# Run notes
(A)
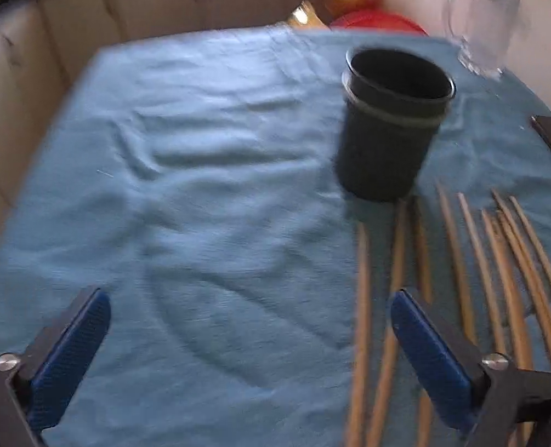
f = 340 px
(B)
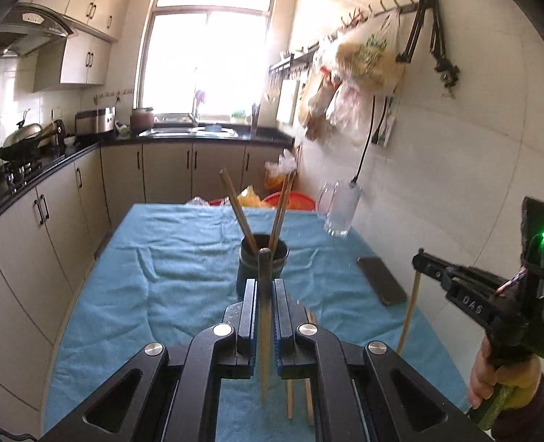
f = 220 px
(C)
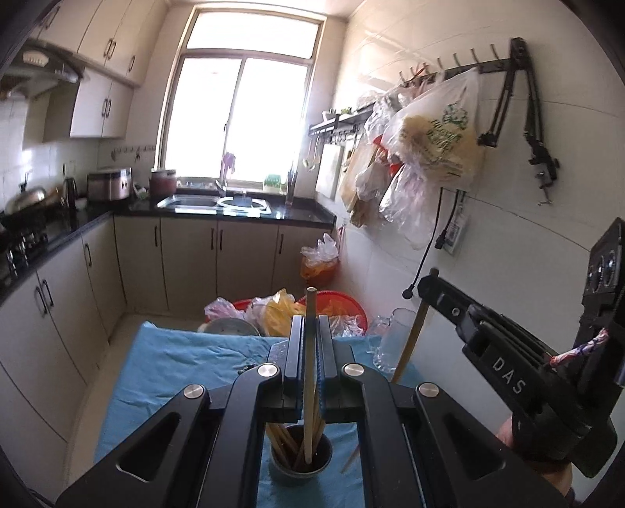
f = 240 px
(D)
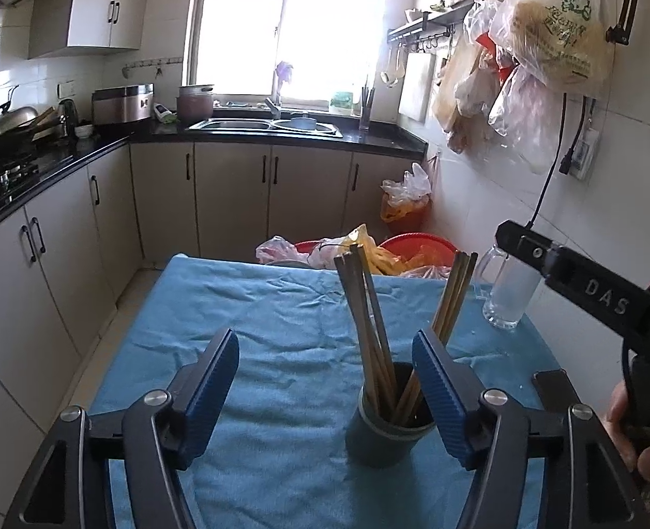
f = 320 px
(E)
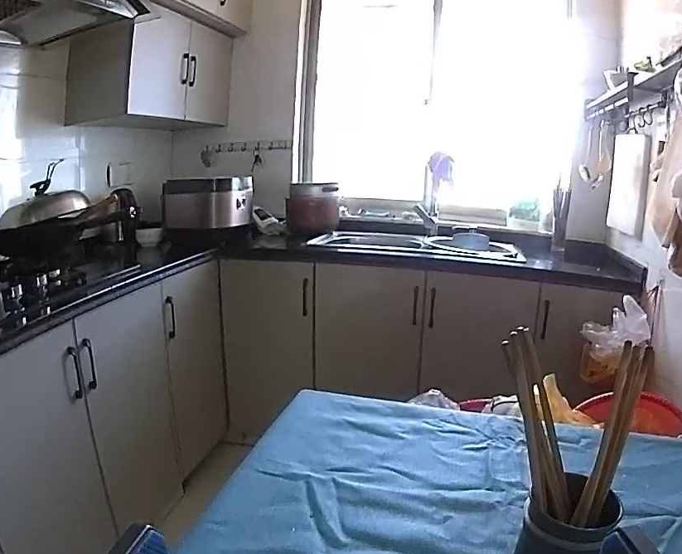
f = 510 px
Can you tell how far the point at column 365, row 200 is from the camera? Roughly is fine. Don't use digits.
Two hundred twenty-nine centimetres.
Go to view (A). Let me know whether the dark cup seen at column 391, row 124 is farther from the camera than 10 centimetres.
Yes.
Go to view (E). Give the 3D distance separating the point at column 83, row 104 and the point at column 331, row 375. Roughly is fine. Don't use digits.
One hundred thirty-three centimetres.
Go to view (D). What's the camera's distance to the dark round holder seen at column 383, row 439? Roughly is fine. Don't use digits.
Twenty-five centimetres.
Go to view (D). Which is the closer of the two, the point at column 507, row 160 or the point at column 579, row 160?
The point at column 579, row 160.
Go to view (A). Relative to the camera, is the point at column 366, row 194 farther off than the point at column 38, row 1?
No.
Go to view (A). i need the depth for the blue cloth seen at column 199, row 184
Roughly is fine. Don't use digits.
Twenty-eight centimetres.
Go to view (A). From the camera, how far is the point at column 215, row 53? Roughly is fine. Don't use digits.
Forty-three centimetres.
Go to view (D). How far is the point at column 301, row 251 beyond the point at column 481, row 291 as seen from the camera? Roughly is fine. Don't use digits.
Thirty-eight centimetres.
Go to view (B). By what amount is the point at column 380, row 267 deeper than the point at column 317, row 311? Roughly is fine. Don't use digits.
Thirteen centimetres.
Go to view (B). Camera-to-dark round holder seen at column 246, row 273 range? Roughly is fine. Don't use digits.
Thirty-six centimetres.
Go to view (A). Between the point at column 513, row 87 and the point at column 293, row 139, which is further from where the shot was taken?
The point at column 513, row 87.
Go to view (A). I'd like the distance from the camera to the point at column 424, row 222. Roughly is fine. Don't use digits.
Twenty-five centimetres.
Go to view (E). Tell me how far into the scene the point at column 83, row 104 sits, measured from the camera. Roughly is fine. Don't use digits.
One hundred fifty-seven centimetres.
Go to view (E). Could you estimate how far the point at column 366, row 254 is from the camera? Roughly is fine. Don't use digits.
One hundred sixty-five centimetres.
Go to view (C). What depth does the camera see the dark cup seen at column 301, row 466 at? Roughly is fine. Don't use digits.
Twenty-four centimetres.
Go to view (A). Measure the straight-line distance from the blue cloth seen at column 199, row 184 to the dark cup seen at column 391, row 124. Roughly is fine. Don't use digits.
Sixteen centimetres.
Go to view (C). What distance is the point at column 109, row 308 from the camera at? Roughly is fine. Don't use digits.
One hundred twelve centimetres.
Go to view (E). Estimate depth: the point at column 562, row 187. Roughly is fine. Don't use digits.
One hundred ninety-two centimetres.
